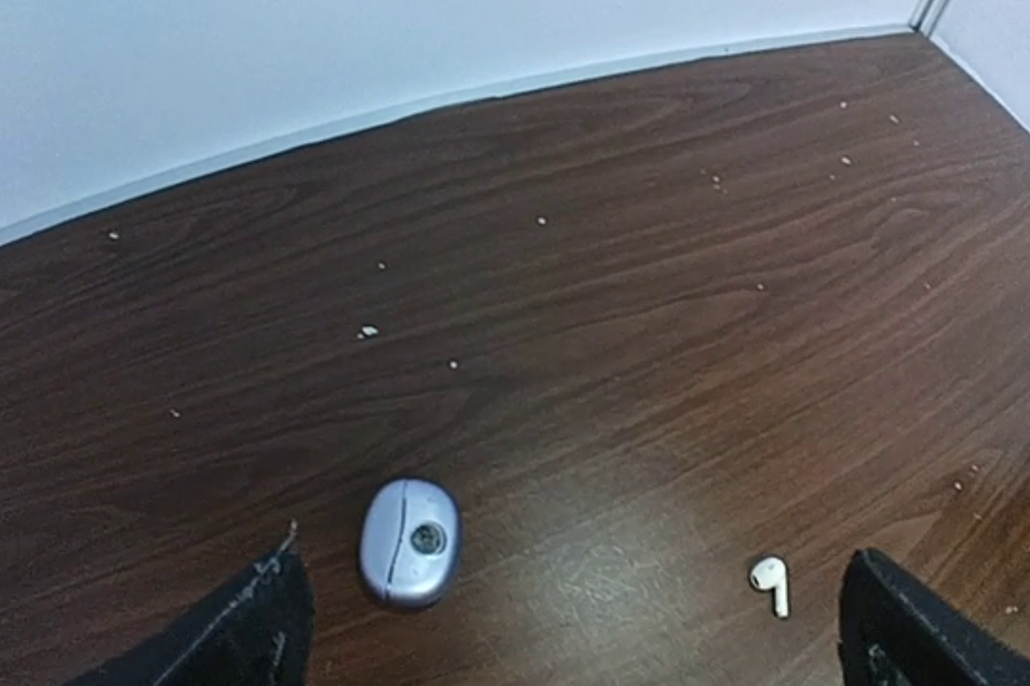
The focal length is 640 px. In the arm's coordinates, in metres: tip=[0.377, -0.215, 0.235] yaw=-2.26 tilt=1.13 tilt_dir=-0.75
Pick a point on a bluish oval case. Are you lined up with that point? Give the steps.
Bluish oval case: pixel (409, 541)
Going straight down, the gripper lands at: (516, 674)
Error right in the image ≈ -0.053 m
Error up in the image ≈ 0.058 m
Image right, in the arm's axes = (cos(yaw), sin(yaw)) = (cos(-2.26), sin(-2.26)) = (-0.636, -0.772)
Image up, in the arm's axes = (-sin(yaw), cos(yaw)) = (0.772, -0.636)
Move = error right × image right + error up × image up = -0.053 × (-0.636, -0.772) + 0.058 × (0.772, -0.636) = (0.078, 0.004) m
Goal = tip + move = (0.377, -0.215) + (0.078, 0.004) = (0.455, -0.211) m
Distance to move = √(0.078² + 0.004²) = 0.078 m
Lined up (within 0.02 m)? 0.078 ≥ 0.02, so no
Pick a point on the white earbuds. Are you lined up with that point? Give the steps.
White earbuds: pixel (771, 581)
Going straight down, the gripper lands at: (516, 674)
Error right in the image ≈ 0.132 m
Error up in the image ≈ 0.046 m
Image right, in the arm's axes = (cos(yaw), sin(yaw)) = (cos(-2.26), sin(-2.26)) = (-0.636, -0.772)
Image up, in the arm's axes = (-sin(yaw), cos(yaw)) = (0.772, -0.636)
Move = error right × image right + error up × image up = 0.132 × (-0.636, -0.772) + 0.046 × (0.772, -0.636) = (-0.048, -0.131) m
Goal = tip + move = (0.377, -0.215) + (-0.048, -0.131) = (0.329, -0.346) m
Distance to move = √((-0.048)² + (-0.131)²) = 0.140 m
Lined up (within 0.02 m)? 0.140 ≥ 0.02, so no
